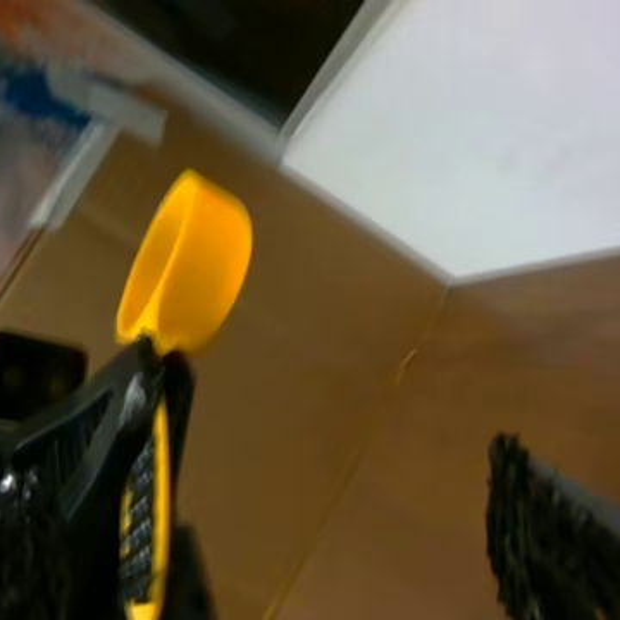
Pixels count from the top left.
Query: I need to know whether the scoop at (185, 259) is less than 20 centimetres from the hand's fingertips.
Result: yes
